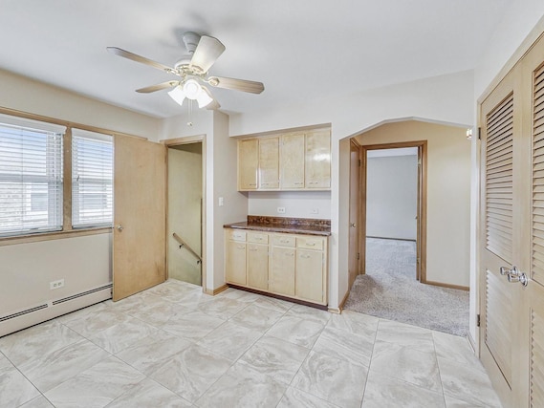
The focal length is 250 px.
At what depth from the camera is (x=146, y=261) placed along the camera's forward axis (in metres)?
3.49

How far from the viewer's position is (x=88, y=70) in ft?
7.41

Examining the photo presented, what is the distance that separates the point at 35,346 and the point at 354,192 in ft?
13.0

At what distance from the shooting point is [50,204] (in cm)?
266

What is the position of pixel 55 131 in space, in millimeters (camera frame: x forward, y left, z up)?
(2673, 2376, 798)

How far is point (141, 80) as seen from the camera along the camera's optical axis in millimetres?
2468

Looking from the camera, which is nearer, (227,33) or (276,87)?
(227,33)

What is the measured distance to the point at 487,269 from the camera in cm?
193

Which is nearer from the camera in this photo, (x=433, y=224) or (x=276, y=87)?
(x=276, y=87)

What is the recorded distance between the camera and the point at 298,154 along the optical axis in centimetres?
336

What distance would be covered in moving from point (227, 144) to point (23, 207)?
2368mm

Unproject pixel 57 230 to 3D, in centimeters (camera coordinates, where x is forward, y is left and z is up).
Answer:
(272, 239, -30)

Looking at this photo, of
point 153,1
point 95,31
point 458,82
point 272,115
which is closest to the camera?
point 153,1

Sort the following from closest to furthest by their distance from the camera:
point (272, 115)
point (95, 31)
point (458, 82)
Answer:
1. point (95, 31)
2. point (458, 82)
3. point (272, 115)

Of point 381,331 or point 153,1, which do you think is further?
point 381,331

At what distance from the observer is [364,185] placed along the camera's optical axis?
4323 millimetres

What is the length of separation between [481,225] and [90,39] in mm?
3261

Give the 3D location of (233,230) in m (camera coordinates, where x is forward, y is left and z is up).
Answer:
(3.55, 0.55, -0.38)

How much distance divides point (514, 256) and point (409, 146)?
285 cm

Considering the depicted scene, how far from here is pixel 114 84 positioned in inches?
101

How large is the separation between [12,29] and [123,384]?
2.60 meters

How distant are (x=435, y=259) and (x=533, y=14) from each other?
3.25 m

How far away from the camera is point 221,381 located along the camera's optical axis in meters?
1.81
